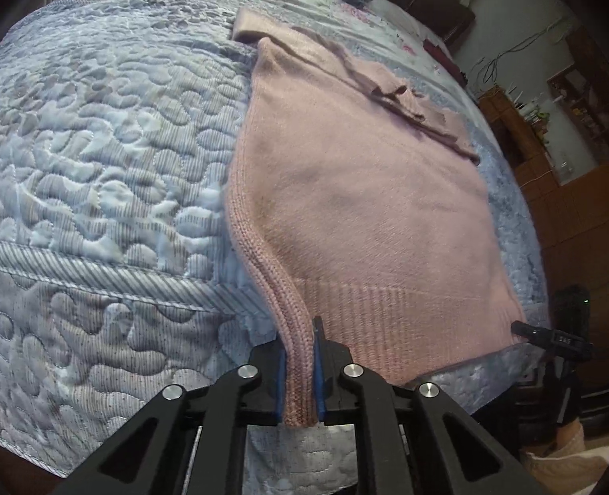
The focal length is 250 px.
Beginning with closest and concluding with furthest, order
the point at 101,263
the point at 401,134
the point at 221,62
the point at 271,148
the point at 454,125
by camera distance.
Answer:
the point at 101,263
the point at 271,148
the point at 221,62
the point at 401,134
the point at 454,125

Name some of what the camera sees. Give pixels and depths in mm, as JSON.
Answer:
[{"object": "pink knitted sweater", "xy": [363, 196], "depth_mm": 198}, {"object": "quilted bedspread", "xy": [99, 156], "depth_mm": 102}]

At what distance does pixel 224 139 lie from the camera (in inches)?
6.29

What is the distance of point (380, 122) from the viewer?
0.951ft

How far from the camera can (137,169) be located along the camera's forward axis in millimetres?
115

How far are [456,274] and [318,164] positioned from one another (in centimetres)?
19.2

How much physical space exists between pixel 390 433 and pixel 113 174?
0.559 feet

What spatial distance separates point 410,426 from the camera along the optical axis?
0.059 metres

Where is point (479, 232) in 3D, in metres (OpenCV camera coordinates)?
(0.267, -0.026, 0.306)

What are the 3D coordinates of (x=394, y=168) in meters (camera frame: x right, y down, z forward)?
(0.098, -0.087, 0.246)

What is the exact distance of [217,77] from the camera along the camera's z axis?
17.4cm

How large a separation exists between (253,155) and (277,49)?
17.3 cm

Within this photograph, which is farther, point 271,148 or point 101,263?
point 271,148

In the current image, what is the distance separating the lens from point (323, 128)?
0.680 ft

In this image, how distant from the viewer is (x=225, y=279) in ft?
0.430

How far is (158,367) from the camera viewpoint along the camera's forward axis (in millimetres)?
98

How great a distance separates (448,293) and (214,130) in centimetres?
25.7

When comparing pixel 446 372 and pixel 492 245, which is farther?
pixel 492 245
